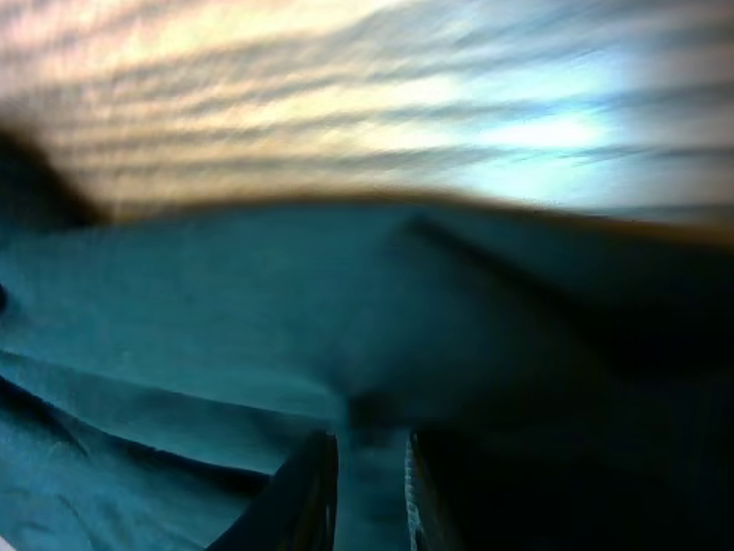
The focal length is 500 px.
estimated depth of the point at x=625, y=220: 0.076 m
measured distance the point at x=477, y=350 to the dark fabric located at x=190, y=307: 0.062 m
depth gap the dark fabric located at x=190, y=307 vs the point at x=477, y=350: 0.021 m
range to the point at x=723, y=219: 0.069 m
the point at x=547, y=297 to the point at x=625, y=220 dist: 0.017 m
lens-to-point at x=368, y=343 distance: 0.096 m
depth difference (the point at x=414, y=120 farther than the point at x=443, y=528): 0.025 m
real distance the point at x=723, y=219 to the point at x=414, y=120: 0.049 m
